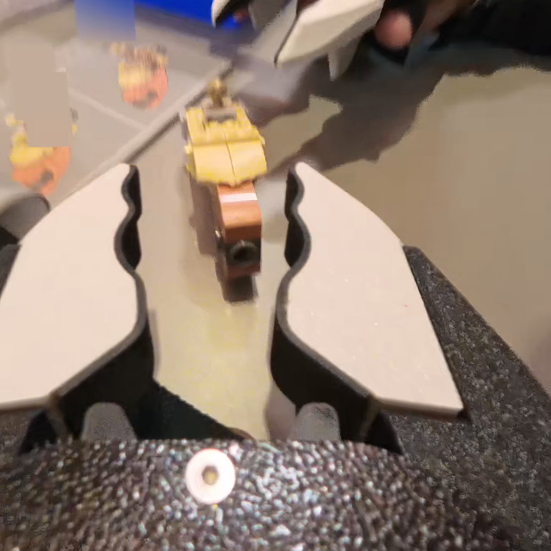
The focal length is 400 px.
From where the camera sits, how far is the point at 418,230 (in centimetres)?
23.1

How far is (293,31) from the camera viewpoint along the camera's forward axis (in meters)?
0.175

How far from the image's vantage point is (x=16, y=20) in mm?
287

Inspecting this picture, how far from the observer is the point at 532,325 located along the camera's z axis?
0.698ft

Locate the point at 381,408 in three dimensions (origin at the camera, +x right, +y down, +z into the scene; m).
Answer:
(0.015, 0.019, 0.069)

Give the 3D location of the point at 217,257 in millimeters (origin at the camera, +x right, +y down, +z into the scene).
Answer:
(-30, -11, 205)

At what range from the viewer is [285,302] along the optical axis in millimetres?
81

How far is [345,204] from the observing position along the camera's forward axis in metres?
0.108

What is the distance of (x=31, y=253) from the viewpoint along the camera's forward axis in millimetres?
82

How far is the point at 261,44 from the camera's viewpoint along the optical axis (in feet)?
0.992

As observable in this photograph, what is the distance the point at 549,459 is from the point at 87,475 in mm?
61

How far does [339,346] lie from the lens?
2.96 inches

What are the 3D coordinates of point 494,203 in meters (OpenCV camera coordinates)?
(0.123, -0.044, 0.247)
